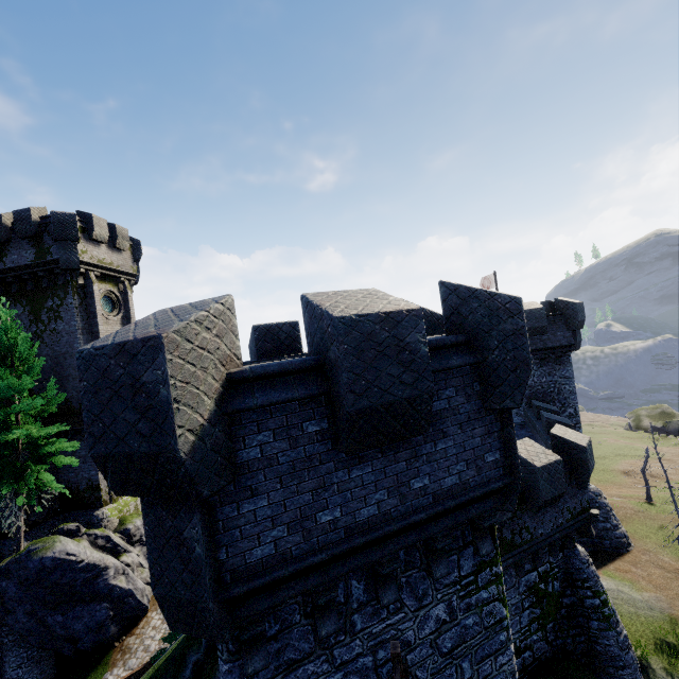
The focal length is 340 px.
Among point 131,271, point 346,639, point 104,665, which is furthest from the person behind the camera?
point 131,271

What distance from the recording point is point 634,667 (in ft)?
44.0

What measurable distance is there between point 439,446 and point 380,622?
285 centimetres

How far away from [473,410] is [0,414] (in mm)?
22267

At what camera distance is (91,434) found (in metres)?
3.80

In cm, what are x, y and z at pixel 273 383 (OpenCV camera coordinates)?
(-86, 57, 439)

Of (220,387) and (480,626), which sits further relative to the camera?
(480,626)

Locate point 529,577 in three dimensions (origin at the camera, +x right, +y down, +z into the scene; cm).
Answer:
(759, 950, 1354)

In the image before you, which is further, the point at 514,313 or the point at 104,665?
the point at 104,665

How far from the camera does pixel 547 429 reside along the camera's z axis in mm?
17125

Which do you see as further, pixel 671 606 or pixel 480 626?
pixel 671 606

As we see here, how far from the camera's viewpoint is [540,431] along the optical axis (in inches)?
705

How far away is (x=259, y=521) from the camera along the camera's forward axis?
13.7 ft

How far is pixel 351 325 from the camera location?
4.27 metres

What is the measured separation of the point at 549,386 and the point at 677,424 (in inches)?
1964

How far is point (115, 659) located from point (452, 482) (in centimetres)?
2418

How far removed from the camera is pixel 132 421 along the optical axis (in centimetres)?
356

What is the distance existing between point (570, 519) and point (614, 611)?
422 cm

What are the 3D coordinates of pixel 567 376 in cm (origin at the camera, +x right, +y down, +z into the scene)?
(1528, 246, 2280)

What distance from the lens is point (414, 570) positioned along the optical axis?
553 cm

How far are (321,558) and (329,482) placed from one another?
0.94 meters

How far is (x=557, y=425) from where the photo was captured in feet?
50.5

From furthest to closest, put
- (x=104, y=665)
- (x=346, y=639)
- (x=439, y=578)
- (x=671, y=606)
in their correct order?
(x=104, y=665) > (x=671, y=606) > (x=439, y=578) > (x=346, y=639)
